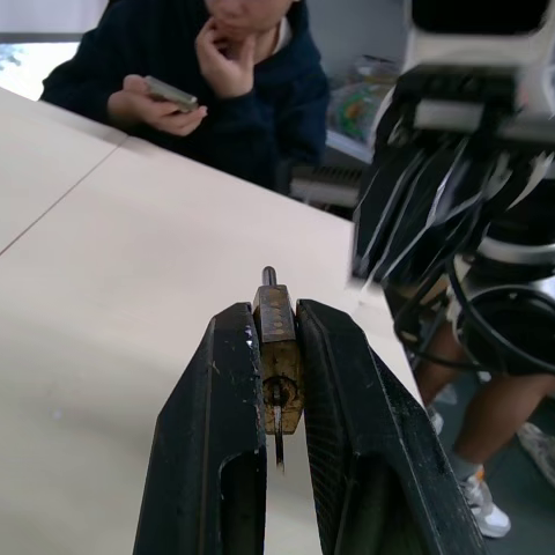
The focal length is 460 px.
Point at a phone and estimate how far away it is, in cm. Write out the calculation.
Position in the image: (161, 91)
Opposite edges: (148, 85), (197, 108)
Span in pixels = sqrt((197 - 148)^2 + (108 - 85)^2) = 54 px
Actual span: about 7.3 cm
Distance from the camera = focal length * actual span / span in pixels = 460 * 7.3 / 54 = 62.2 cm
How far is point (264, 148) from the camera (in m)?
0.740
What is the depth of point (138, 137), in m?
0.712
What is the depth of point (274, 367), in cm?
8.6
